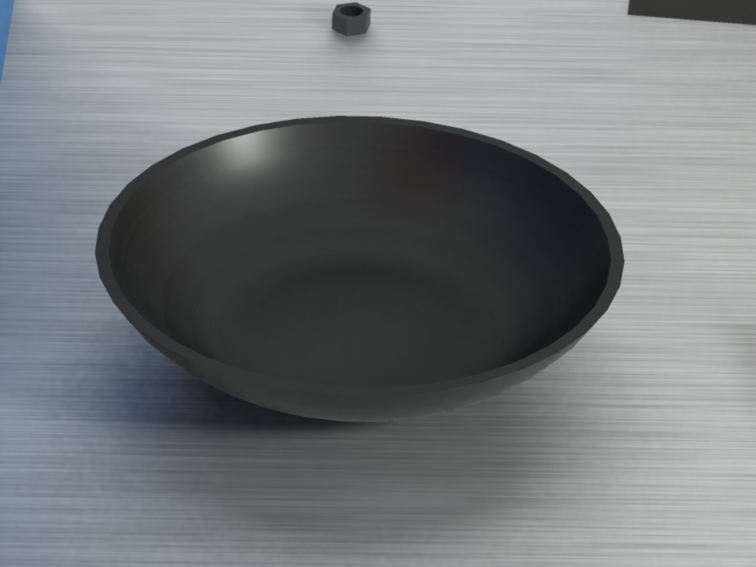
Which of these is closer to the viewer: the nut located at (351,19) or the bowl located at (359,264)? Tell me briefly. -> The bowl is nearer.
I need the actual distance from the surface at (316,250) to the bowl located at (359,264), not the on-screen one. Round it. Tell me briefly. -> Around 1 centimetre, point to point.
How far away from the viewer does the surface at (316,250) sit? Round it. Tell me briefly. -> 68 centimetres, roughly.
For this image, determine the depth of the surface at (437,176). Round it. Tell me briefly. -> Depth: 69 centimetres.
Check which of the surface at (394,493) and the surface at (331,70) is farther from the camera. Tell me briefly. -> It would be the surface at (331,70).
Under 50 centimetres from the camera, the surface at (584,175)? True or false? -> False.
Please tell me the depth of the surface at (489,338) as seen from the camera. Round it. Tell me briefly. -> Somewhere near 65 centimetres.
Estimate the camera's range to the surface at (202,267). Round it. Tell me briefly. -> 67 centimetres, roughly.
